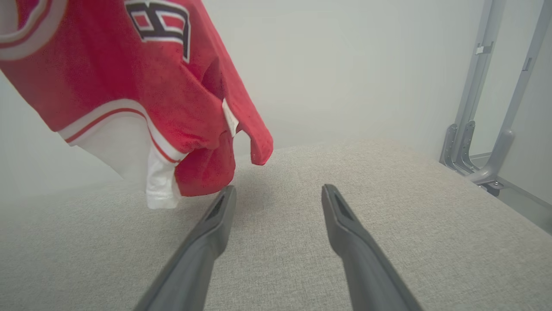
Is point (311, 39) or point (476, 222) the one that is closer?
point (476, 222)

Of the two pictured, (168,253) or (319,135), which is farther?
(319,135)

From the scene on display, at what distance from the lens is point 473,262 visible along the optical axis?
0.620 feet

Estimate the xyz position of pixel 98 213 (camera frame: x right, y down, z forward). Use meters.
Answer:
(-0.280, 0.093, 0.336)

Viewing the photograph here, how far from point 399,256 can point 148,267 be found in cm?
25.9

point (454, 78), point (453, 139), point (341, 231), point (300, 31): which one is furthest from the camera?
point (453, 139)

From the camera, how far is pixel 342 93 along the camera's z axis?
69.9 cm

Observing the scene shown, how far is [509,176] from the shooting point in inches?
26.19

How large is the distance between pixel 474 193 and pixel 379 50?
1.719 feet

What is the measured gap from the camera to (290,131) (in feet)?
2.454

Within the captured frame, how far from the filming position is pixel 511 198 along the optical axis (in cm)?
67.1

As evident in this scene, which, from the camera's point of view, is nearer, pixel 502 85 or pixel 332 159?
pixel 332 159

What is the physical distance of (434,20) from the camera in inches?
24.02

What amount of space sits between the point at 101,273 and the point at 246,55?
58.7 cm

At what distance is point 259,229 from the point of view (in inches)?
10.04

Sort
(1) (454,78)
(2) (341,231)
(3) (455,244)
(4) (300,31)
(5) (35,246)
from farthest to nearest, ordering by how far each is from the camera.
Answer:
(1) (454,78) > (4) (300,31) > (5) (35,246) > (3) (455,244) > (2) (341,231)

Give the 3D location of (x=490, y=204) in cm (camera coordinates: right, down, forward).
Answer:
(26.4, 6.0, 25.0)

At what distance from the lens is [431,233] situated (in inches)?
8.88

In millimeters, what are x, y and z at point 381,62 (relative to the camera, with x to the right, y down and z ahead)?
(333, -286, 660)

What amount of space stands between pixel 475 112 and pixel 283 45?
0.742m

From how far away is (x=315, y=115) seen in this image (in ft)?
2.383

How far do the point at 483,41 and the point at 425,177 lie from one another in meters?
0.663

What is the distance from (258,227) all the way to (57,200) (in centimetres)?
43.6
